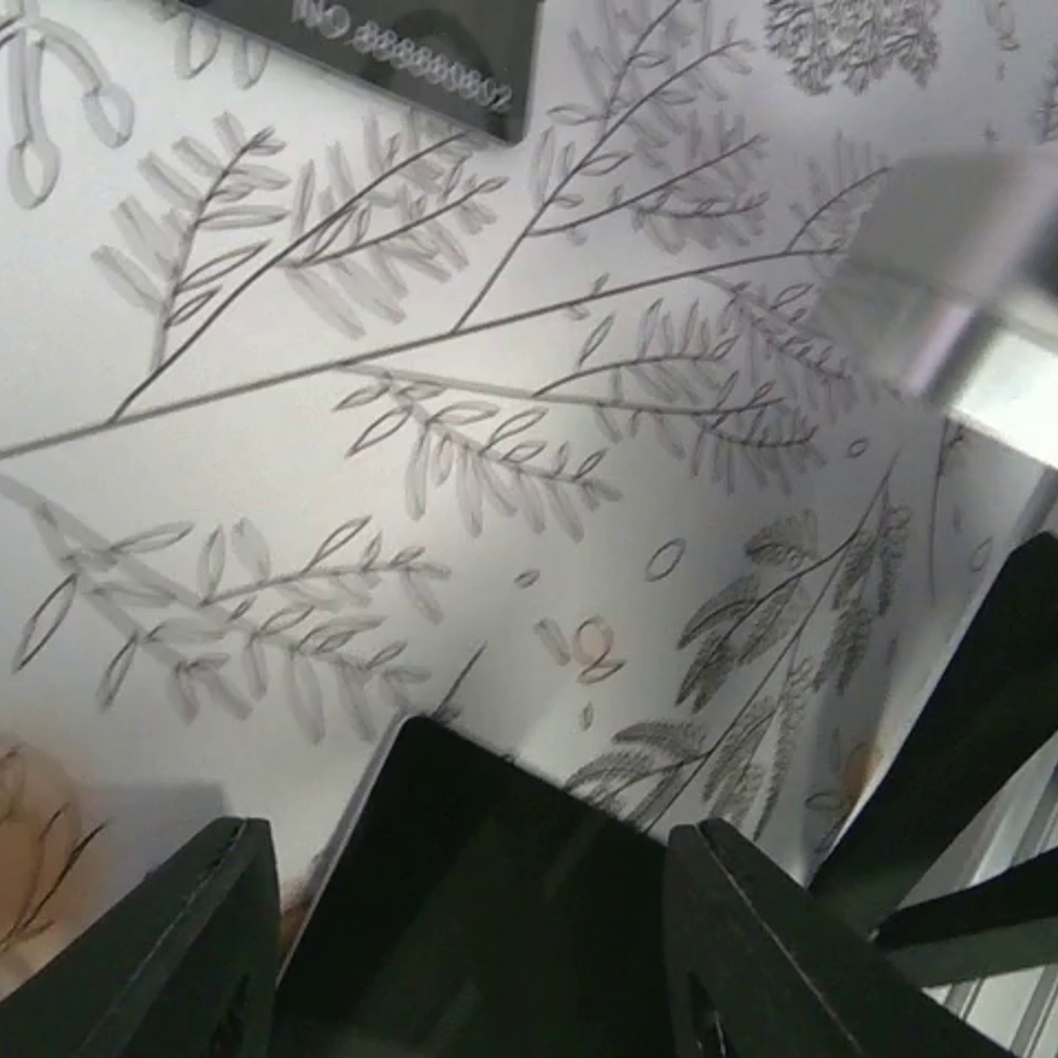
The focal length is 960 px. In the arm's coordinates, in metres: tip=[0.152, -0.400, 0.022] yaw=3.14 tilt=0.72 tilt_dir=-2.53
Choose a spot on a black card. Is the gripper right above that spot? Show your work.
Black card: at (435, 49)
Going straight down, the gripper lands at: (393, 826)
Error right in the picture ≈ 0.006 m
Error up in the picture ≈ 0.087 m
Picture right, in the arm's axes = (cos(yaw), sin(yaw)) = (cos(3.14), sin(3.14)) = (-1.000, 0.002)
Picture up, in the arm's axes = (-sin(yaw), cos(yaw)) = (-0.002, -1.000)
Move = error right · picture right + error up · picture up = 0.006 · (-1.000, 0.002) + 0.087 · (-0.002, -1.000) = (-0.006, -0.087) m
Target = tip + move = (0.152, -0.400) + (-0.006, -0.087) = (0.146, -0.487) m
Distance to move = √((-0.006)² + (-0.087)²) = 0.087 m
Lined up (within 0.02 m)? 0.087 ≥ 0.02, so no
